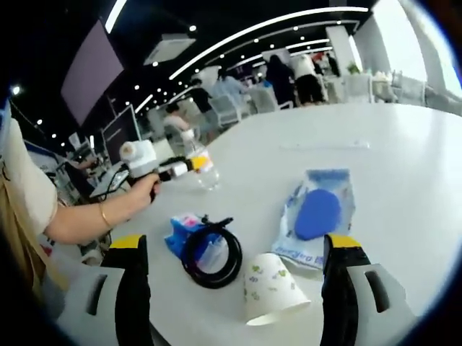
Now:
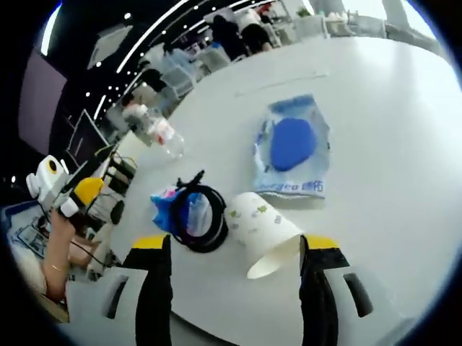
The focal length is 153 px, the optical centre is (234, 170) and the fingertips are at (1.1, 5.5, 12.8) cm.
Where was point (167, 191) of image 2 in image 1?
[188, 218]
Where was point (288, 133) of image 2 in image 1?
[317, 205]
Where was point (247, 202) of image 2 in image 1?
[272, 263]
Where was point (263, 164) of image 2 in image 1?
[287, 228]
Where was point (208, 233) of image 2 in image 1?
[217, 273]
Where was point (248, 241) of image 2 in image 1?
[263, 297]
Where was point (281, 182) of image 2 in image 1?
[299, 250]
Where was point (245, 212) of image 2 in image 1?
[267, 271]
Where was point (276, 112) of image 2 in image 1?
[314, 179]
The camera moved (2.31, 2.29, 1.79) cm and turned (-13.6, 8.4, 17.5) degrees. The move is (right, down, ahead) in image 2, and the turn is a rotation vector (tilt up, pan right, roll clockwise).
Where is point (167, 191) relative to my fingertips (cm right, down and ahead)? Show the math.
In image 1: (188, 218)
Lens distortion: too large to triangulate
Estimated depth ≈ 33.1 cm
Right of the camera ≈ -15.4 cm
Down from the camera ≈ 4.9 cm
Offset = (right, down, depth) - fingertips = (-15.4, 4.9, 33.1) - (1.1, 5.5, 12.8) = (-16.5, -0.6, 20.3) cm
Would the fingertips close on that exact spot? no
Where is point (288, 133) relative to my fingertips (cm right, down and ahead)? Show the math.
In image 1: (317, 205)
Lens distortion: too large to triangulate
Estimated depth ≈ 23.9 cm
Right of the camera ≈ 9.0 cm
Down from the camera ≈ -6.1 cm
Offset = (right, down, depth) - fingertips = (9.0, -6.1, 23.9) - (1.1, 5.5, 12.8) = (7.9, -11.6, 11.1) cm
Would the fingertips close on that exact spot? no
